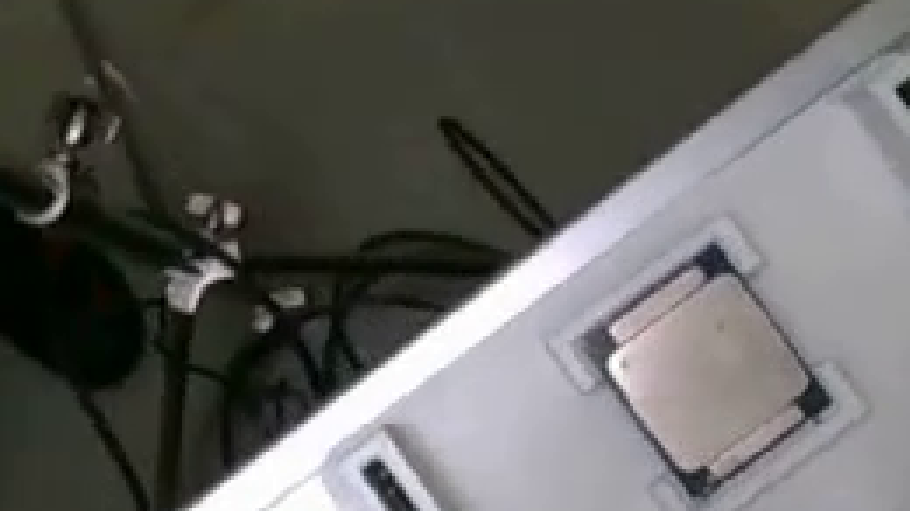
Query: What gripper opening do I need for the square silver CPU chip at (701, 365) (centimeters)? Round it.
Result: 4 cm
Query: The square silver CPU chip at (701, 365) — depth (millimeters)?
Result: 354 mm
